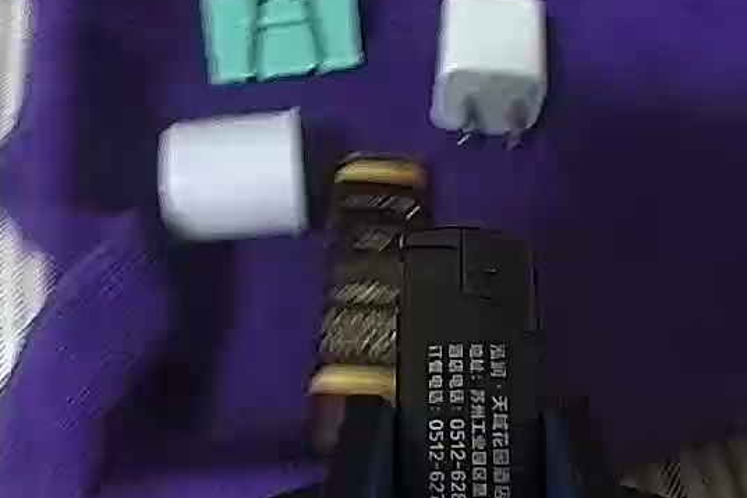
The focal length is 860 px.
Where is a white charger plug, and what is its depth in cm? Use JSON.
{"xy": [491, 52], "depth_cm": 21.7}
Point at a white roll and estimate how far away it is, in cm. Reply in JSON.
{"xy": [229, 173], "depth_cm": 19.0}
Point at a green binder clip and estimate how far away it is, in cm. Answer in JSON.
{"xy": [283, 32], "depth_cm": 23.0}
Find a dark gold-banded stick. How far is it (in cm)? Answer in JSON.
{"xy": [360, 275], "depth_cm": 19.7}
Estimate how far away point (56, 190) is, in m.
0.17
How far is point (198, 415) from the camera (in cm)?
18.1
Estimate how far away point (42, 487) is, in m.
0.14
